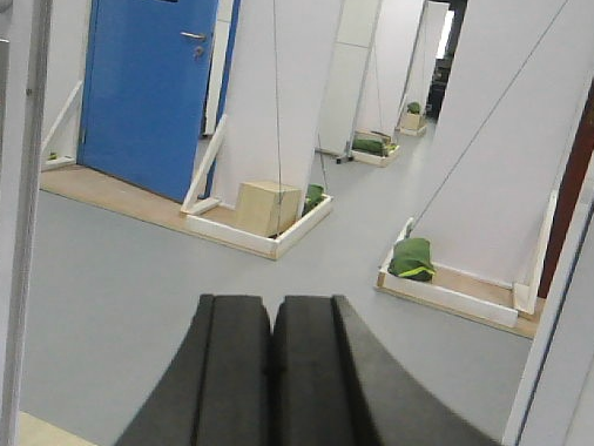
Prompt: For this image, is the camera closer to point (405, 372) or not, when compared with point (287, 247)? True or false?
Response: true

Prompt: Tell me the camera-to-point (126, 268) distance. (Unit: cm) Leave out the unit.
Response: 257

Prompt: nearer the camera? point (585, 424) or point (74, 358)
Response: point (585, 424)

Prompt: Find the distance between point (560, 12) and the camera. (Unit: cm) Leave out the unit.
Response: 285

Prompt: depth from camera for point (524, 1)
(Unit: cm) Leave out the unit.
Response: 288

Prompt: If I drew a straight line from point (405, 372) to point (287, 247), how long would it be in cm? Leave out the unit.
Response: 303

